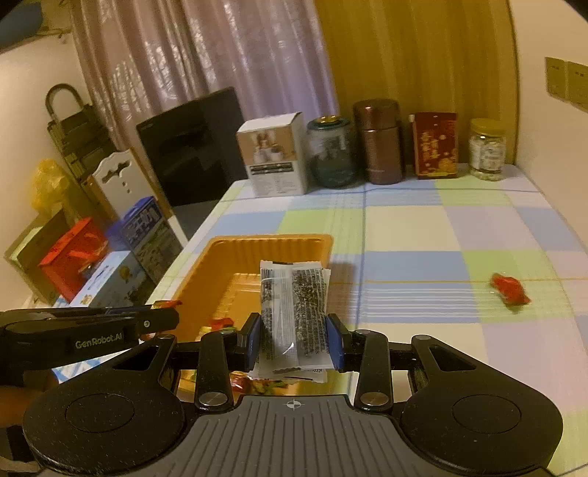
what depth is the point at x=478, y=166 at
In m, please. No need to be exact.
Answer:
around 0.53 m
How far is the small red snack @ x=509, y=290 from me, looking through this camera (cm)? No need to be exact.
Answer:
around 28 cm
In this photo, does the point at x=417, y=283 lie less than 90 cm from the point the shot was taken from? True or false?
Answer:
true
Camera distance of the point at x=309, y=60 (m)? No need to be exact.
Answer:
around 1.19 m
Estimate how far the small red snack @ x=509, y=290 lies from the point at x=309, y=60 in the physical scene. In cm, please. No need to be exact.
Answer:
around 142 cm
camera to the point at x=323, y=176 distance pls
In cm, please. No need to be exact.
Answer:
around 64 cm
